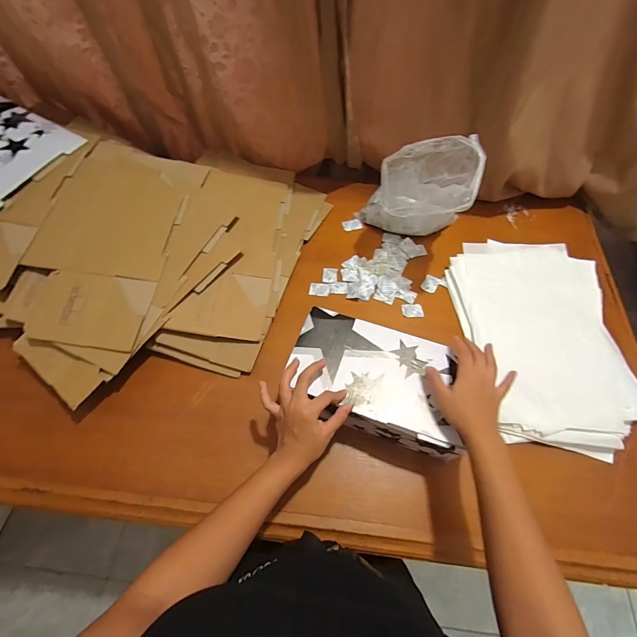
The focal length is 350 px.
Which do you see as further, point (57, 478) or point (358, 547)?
point (57, 478)

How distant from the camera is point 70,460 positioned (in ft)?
1.918

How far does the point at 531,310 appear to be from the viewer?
68.7 centimetres

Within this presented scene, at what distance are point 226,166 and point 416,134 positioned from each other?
0.442 metres

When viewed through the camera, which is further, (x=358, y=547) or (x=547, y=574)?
(x=358, y=547)

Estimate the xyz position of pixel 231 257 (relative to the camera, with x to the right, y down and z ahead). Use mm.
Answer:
(-172, -120, 690)

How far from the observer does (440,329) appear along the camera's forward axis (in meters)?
0.669

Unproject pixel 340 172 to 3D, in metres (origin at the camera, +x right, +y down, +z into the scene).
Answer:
(0.059, -0.383, 0.918)

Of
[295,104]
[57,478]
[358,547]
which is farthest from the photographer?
[295,104]

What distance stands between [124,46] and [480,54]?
26.69 inches

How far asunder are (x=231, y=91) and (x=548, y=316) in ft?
2.544

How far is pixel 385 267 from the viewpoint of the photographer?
2.415 feet

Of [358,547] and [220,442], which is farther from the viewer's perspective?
[220,442]

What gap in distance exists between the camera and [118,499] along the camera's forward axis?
1.808 feet

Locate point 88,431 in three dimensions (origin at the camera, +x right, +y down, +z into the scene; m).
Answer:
(-0.389, 0.191, 0.593)

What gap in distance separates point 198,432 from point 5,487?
12.30 inches

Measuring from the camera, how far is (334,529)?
521 mm

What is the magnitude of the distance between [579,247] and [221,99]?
0.842 metres

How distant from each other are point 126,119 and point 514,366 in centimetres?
104.7

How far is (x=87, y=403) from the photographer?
0.605m

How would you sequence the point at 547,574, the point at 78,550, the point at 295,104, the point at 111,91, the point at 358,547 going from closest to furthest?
the point at 547,574
the point at 358,547
the point at 295,104
the point at 111,91
the point at 78,550

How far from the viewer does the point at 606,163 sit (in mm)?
742

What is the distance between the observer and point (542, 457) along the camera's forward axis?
0.565 m
